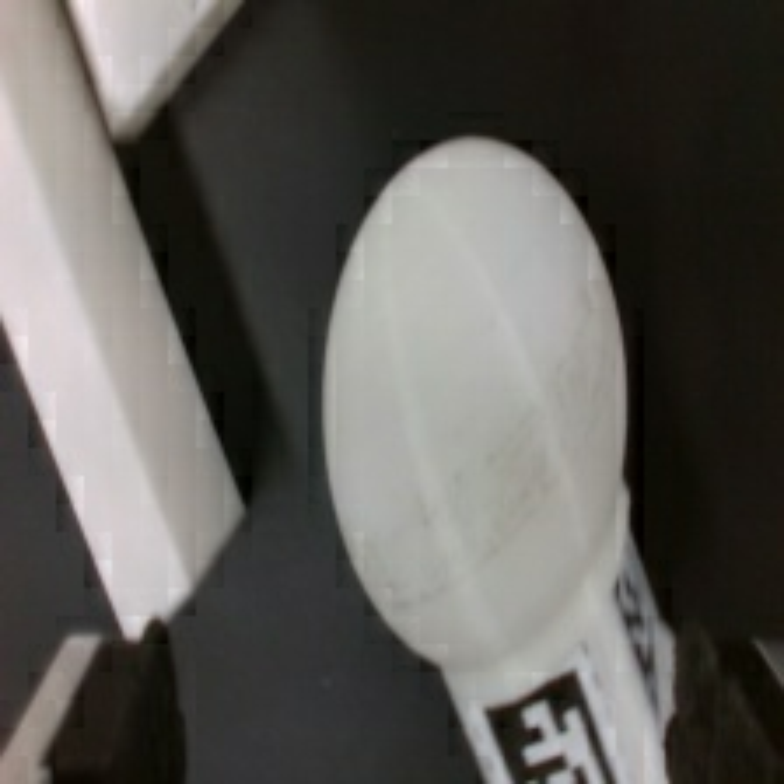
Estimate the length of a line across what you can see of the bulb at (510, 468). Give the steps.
Actual size ≈ 5.2 cm
Opposite edges: (332, 499), (626, 449)
Size in the image = √((626 - 332)² + (499 - 449)²) = 298 px
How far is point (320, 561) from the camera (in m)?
0.16
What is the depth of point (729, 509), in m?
0.14
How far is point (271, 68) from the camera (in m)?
0.14
